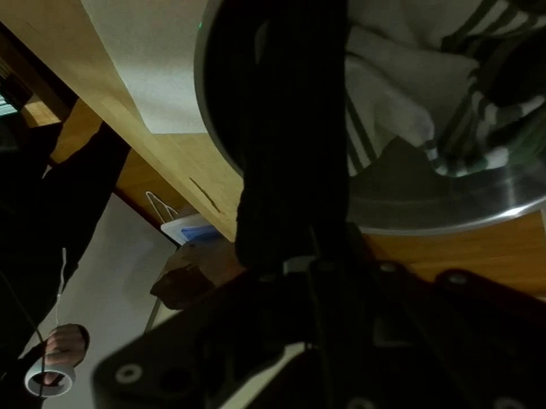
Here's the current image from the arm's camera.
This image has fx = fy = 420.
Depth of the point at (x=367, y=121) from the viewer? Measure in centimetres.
28.8 centimeters

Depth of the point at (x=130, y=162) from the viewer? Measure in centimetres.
200.0 centimeters

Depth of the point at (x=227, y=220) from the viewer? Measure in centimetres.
64.1 centimeters

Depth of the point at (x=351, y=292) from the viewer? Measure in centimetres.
10.9 centimeters

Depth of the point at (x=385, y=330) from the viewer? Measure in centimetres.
10.8 centimeters

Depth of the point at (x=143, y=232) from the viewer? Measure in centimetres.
229.6 centimeters

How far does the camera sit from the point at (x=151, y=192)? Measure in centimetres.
218.5 centimeters

